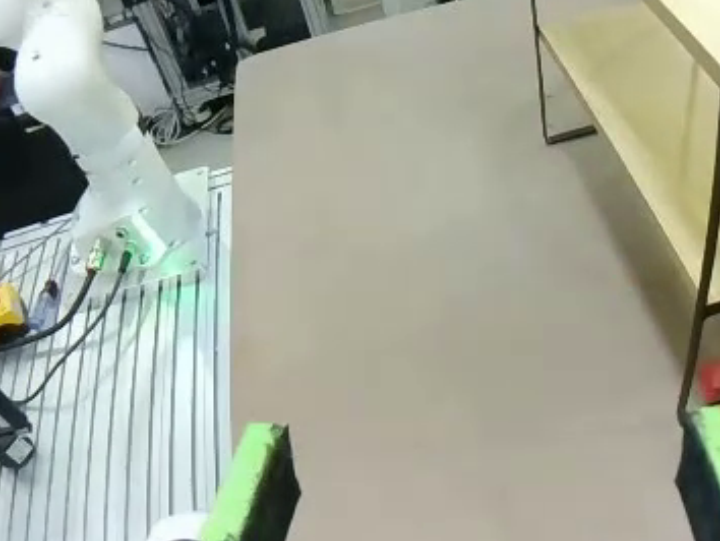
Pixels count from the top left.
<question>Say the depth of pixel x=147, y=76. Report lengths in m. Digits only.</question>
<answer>2.554</answer>
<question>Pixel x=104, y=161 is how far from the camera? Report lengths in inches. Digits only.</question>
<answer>37.9</answer>
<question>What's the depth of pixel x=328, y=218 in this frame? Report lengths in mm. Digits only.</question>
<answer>867</answer>
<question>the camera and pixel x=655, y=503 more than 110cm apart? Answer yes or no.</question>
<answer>No.</answer>
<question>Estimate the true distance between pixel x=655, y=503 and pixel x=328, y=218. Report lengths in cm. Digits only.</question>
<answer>49.6</answer>
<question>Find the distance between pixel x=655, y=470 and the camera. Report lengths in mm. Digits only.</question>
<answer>538</answer>
